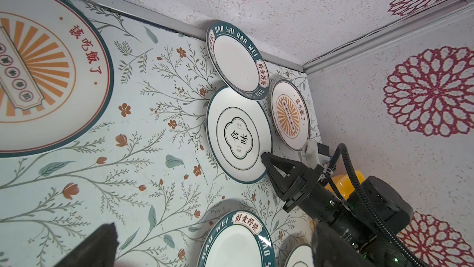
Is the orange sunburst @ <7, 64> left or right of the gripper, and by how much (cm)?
left: 21.3 centimetres

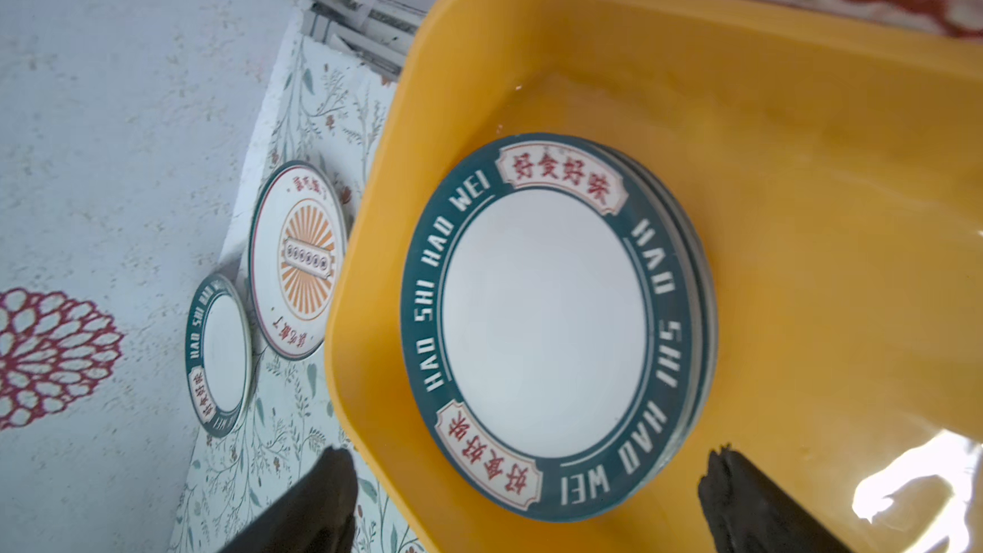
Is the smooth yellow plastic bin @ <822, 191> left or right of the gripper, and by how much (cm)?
right: 12.2 centimetres

